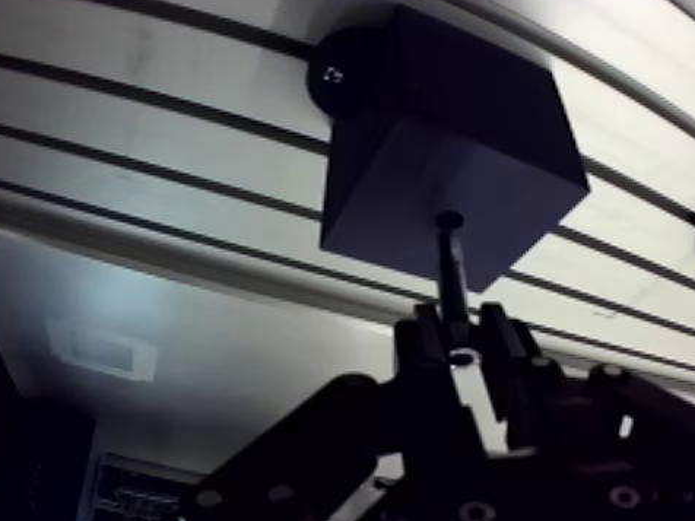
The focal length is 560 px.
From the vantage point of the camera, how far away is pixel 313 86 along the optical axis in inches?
8.88

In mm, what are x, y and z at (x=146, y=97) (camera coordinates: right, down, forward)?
(-96, -78, 249)

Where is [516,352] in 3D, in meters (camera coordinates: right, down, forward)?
(0.045, 0.024, 0.143)

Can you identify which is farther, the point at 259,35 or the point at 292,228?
the point at 292,228

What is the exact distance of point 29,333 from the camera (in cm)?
43.6

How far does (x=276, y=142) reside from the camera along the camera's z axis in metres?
0.27

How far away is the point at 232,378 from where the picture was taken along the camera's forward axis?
0.47m

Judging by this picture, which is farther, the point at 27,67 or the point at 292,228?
the point at 292,228

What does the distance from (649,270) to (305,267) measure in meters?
0.23

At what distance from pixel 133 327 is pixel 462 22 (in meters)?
0.33

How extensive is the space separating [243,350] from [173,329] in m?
0.06

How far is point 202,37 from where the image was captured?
0.22 meters

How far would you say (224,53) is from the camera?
225 millimetres

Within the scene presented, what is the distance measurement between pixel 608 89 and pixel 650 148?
47 millimetres

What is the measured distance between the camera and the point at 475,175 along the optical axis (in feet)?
0.59

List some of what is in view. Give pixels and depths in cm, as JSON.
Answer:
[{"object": "block", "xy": [451, 134], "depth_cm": 16.7}]

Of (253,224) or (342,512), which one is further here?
(342,512)

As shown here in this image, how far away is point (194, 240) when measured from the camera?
1.111 ft
